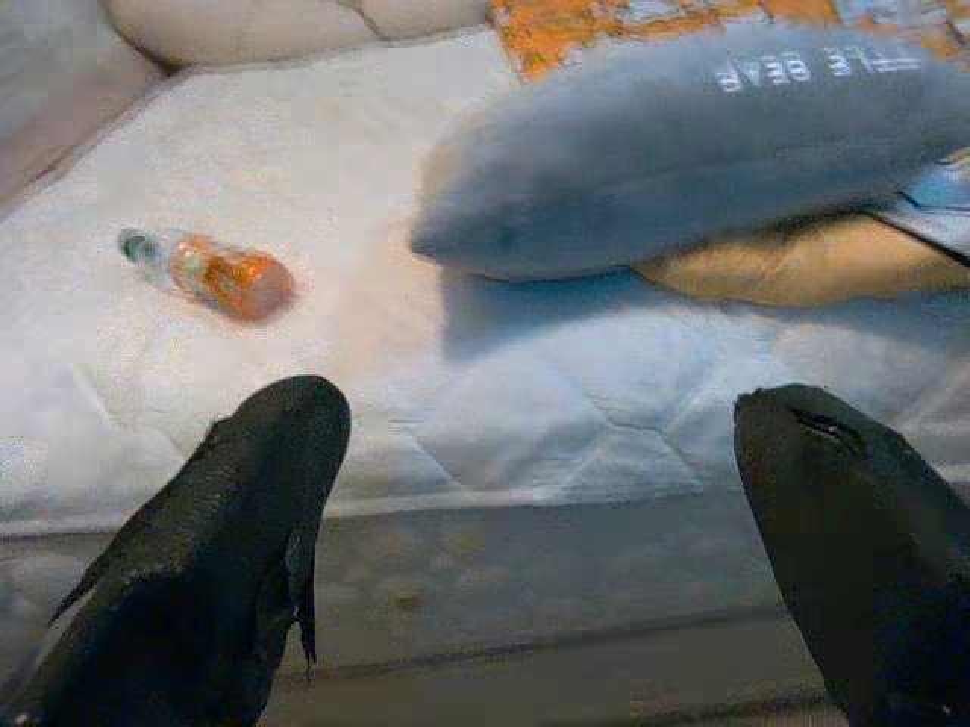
Question: Tell me how wide the bottle is.
a: 0.099 m
b: 0.051 m
Answer: b

Question: Could you figure out which of the bottle and the pillow at pixel column 837, row 258 is farther away?
a: the bottle
b: the pillow
Answer: a

